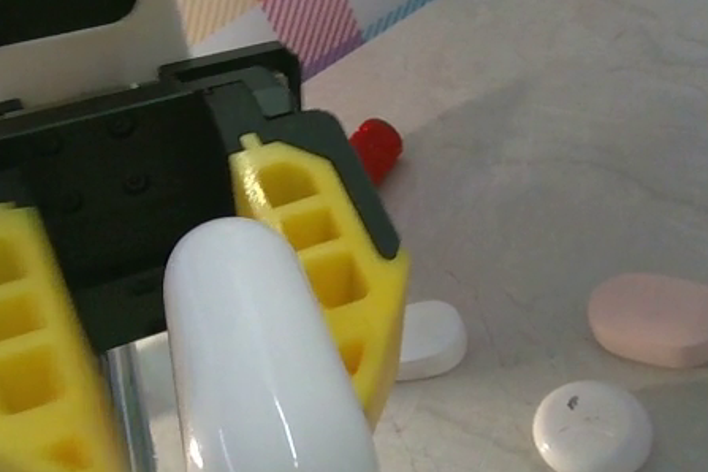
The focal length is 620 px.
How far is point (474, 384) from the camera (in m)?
0.342
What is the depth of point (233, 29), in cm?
66.1
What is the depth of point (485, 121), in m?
0.480
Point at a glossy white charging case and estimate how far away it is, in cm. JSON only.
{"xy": [273, 455], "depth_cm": 6.3}
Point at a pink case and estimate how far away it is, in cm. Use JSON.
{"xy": [658, 317], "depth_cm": 29.2}
